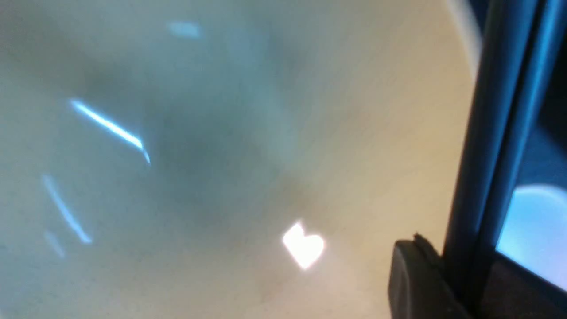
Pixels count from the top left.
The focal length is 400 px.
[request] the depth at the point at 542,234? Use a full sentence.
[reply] The distance from the camera to the point at 542,234 is 26.1 centimeters.
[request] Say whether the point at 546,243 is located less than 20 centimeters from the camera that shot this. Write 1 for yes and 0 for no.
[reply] 0
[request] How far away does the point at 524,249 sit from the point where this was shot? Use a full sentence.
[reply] The depth of the point at 524,249 is 26.8 centimeters.
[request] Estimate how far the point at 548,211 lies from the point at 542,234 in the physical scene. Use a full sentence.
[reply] The point at 548,211 lies at a distance from the point at 542,234 of about 1.8 centimeters.
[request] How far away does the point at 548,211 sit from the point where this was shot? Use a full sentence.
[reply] Looking through the camera, the point at 548,211 is about 25.3 centimeters away.
